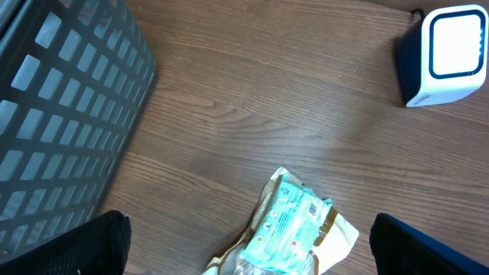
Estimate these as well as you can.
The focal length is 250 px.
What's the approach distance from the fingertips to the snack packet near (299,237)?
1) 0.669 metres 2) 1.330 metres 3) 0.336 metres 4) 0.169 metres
4)
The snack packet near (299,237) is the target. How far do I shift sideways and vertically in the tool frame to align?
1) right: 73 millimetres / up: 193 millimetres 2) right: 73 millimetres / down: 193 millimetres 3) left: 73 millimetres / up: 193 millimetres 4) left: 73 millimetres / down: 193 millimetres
2)
